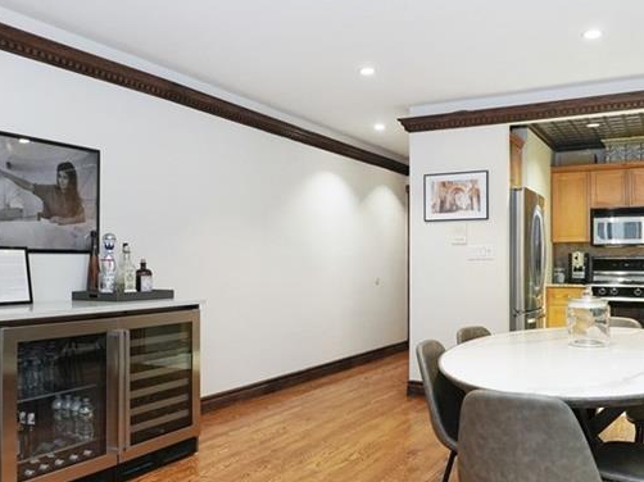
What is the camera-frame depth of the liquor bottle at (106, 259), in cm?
333.6
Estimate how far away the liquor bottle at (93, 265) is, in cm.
332.1
